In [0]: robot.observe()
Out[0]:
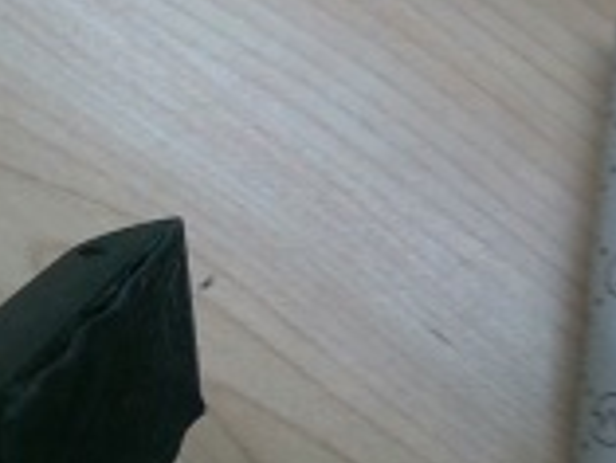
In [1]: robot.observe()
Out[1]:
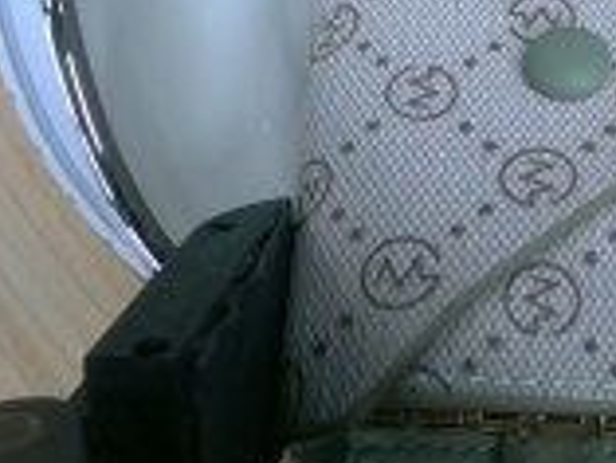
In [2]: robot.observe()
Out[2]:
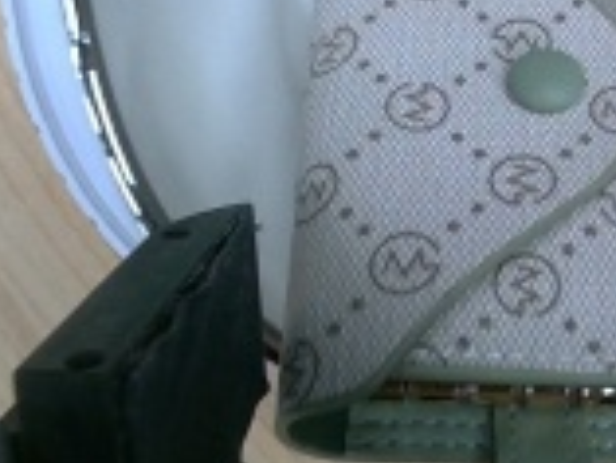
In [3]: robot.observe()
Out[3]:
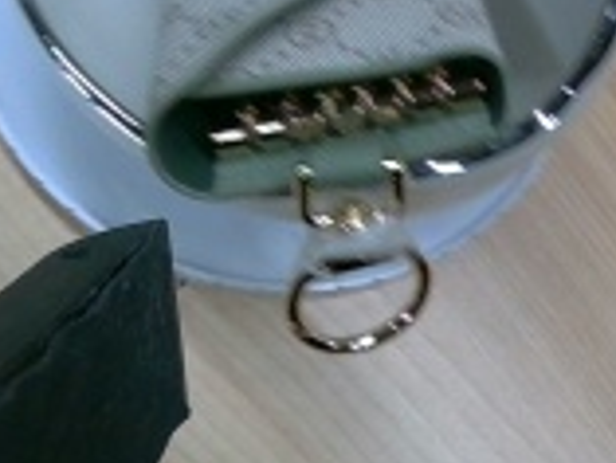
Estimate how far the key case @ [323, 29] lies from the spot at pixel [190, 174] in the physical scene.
0.034 m
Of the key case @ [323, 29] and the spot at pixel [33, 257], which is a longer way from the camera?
the spot at pixel [33, 257]
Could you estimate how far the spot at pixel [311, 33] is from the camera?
0.150 m
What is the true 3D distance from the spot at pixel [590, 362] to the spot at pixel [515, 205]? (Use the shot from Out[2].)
0.019 m
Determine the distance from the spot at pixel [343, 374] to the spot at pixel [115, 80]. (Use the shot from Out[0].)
0.072 m
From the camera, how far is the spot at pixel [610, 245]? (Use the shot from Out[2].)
0.089 m
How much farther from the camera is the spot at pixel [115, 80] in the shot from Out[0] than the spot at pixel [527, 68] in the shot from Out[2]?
0.073 m
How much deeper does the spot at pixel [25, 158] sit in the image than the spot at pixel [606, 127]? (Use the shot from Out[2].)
0.092 m
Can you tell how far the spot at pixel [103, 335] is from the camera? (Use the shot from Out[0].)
0.079 m
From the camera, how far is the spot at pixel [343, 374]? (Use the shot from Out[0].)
0.157 m
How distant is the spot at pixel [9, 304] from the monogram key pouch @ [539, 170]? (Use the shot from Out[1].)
0.126 m
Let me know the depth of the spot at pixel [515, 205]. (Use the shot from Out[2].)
0.092 m
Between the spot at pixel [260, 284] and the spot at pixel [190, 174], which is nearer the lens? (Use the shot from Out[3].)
the spot at pixel [190, 174]
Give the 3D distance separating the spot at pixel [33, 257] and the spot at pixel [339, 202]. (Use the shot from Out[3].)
0.107 m
